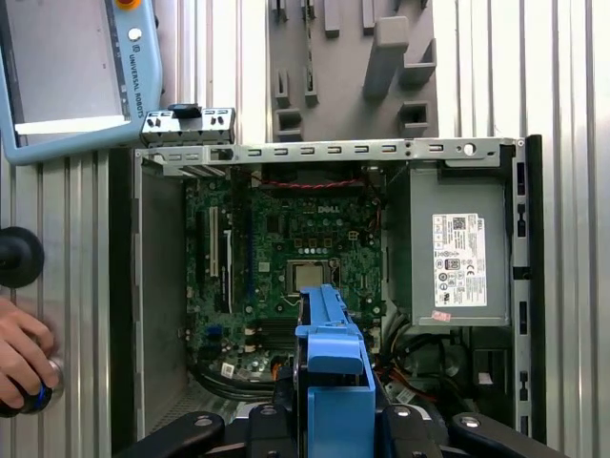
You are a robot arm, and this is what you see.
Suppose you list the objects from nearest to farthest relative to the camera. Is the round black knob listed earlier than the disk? no
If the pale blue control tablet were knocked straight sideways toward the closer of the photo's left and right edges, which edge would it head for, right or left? left
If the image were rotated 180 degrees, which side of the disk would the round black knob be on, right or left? right
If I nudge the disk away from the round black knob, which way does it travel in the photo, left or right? right
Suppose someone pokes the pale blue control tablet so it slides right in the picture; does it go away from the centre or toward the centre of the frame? toward the centre
